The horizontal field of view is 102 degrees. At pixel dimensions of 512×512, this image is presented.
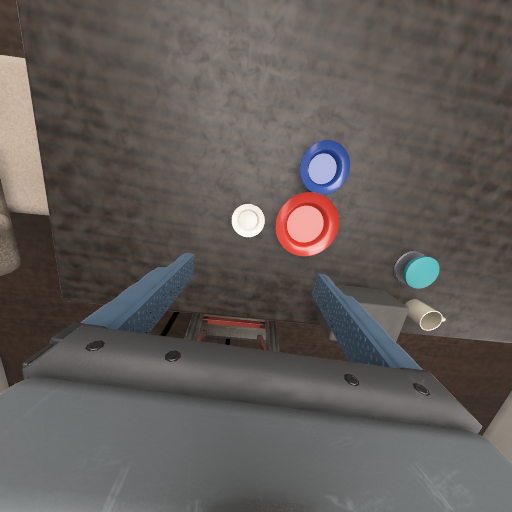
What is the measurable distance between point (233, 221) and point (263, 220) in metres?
0.09

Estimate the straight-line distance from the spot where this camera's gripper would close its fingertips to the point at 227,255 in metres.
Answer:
0.48

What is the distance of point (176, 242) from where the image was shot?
662 mm

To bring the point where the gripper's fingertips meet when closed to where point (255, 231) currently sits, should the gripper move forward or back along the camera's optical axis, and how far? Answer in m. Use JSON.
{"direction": "forward", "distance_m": 0.433}

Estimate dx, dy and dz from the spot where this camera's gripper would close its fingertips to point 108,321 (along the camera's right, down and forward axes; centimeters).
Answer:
(-6.3, 1.0, -11.7)

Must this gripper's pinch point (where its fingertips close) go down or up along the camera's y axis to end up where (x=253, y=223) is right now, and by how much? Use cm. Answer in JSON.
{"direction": "up", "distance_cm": 12.0}

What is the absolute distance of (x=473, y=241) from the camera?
27.62 inches

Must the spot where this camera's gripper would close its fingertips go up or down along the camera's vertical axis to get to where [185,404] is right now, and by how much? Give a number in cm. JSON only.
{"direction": "down", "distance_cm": 1.8}

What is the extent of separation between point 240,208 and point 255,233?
88 mm

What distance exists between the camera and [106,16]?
0.49m

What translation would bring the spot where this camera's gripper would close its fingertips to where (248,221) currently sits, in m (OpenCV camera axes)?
(-0.022, -0.126, 0.439)

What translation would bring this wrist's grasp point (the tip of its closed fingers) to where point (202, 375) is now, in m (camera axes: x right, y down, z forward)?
(-0.015, 0.016, -0.147)

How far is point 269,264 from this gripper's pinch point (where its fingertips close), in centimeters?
49.2

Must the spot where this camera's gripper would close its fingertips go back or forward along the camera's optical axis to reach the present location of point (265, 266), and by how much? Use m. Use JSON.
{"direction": "forward", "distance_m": 0.491}

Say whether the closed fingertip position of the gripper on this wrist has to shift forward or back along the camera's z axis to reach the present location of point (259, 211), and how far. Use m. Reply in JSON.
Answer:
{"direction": "forward", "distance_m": 0.414}

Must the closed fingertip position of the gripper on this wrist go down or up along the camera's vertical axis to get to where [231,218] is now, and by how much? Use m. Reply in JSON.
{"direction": "up", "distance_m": 0.135}

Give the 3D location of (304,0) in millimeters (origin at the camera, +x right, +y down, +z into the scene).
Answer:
(116, -613, 499)

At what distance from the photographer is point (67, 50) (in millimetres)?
509

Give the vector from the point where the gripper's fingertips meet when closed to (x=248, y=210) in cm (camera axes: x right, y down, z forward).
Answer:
(-2.2, -15.7, 42.3)

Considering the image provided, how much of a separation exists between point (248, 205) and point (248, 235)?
0.296ft
